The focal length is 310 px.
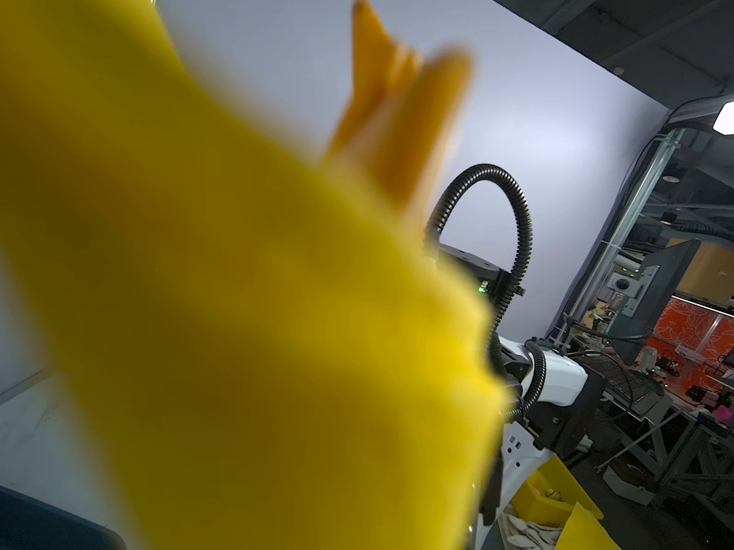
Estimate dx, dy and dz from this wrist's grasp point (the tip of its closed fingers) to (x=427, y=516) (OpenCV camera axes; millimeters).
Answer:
(11, -2, -29)

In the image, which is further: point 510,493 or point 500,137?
point 500,137

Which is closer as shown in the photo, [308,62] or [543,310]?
[308,62]

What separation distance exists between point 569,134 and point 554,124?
1.56 inches

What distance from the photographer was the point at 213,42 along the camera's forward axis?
0.562 m

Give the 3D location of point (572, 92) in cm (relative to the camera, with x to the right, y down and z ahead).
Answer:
(41.6, -34.5, 60.9)

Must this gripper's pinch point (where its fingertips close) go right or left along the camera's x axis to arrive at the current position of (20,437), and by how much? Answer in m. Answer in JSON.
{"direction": "left", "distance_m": 0.553}

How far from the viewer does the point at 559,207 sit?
0.663 metres

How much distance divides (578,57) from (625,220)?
13.09 inches

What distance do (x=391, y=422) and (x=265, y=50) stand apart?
0.683 metres

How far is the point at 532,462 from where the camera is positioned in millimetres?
422

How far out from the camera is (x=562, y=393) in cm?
35.4

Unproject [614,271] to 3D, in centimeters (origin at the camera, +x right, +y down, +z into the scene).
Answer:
(57.1, -0.8, 69.6)

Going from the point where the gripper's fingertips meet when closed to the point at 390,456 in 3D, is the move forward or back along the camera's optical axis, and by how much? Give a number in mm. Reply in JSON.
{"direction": "back", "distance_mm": 32}

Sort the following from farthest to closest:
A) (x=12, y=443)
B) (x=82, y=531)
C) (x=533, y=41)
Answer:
(x=533, y=41), (x=12, y=443), (x=82, y=531)

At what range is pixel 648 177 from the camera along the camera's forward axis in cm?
63.8

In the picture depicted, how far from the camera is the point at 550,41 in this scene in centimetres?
58.5

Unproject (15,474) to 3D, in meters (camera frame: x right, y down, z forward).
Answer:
(-0.510, 0.271, 0.462)

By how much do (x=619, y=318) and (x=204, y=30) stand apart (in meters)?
1.007

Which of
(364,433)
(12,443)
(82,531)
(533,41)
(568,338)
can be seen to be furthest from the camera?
(568,338)

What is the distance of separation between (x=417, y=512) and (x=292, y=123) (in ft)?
2.116

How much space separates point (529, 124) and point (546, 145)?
54mm

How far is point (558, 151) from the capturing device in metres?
0.635

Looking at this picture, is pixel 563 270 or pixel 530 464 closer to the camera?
pixel 530 464

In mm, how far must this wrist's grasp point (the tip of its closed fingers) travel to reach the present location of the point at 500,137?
672

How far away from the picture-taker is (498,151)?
62.9 cm

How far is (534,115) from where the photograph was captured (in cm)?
61.6
